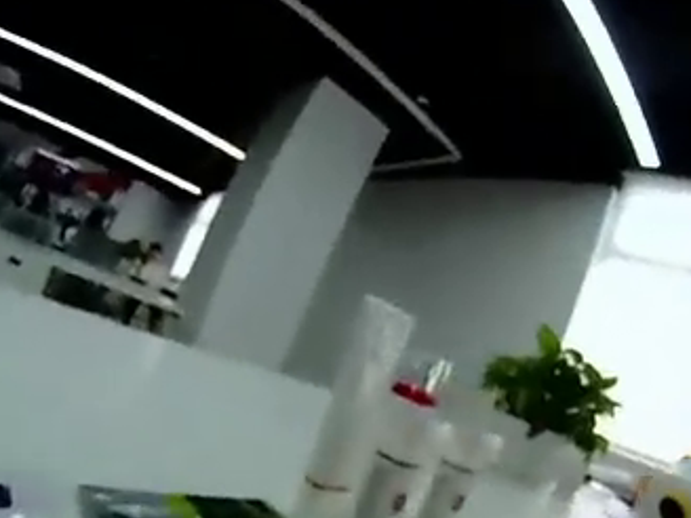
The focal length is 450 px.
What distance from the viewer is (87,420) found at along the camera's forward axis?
13.12 inches

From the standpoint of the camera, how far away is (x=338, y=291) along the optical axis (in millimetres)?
4097

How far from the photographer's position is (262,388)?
0.881 metres

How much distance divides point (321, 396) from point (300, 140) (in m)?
2.300

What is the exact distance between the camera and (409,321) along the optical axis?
1.209 feet

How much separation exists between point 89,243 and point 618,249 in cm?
404.3

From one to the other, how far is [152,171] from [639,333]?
544.0 centimetres

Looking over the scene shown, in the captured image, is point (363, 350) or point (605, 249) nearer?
point (363, 350)

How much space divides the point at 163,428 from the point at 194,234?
518.2 centimetres

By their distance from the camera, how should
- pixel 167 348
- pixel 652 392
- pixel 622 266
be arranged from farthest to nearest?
pixel 622 266 > pixel 652 392 > pixel 167 348

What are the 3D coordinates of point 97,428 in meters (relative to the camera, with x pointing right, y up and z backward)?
(-0.222, -0.129, -0.326)

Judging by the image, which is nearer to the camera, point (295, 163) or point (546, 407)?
point (546, 407)

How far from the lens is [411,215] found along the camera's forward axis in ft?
12.784

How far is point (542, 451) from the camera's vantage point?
87.7 centimetres

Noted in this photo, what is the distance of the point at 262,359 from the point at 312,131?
63.04 inches

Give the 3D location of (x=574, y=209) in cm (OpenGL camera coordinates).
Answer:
(152.7, 40.4, -278.0)

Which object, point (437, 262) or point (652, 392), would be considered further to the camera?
point (437, 262)

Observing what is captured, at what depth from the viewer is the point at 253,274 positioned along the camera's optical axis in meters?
2.908

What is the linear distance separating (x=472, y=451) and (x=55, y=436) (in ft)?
1.130

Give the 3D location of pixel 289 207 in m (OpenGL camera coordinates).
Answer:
(-0.381, 0.357, -3.024)

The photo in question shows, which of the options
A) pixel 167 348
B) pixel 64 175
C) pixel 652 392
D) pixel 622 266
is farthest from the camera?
pixel 64 175

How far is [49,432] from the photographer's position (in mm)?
274

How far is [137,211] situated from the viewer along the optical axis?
203.22 inches
